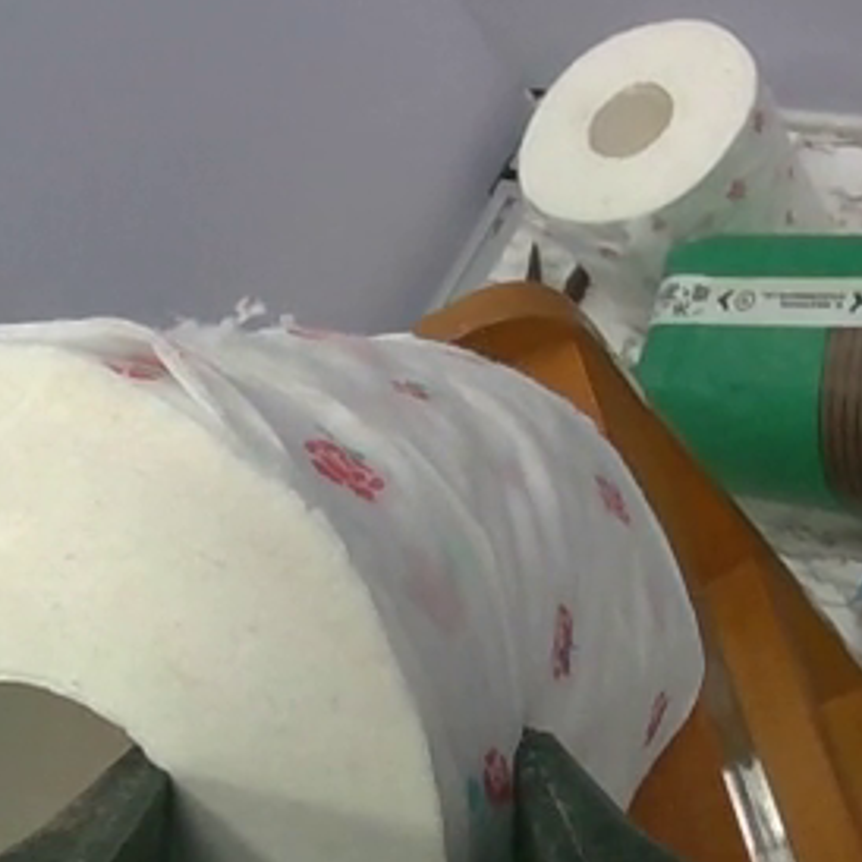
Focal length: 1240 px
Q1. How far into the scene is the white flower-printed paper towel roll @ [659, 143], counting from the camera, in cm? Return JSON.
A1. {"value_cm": 52.2}

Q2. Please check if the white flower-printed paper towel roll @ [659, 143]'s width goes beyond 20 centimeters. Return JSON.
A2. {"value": false}

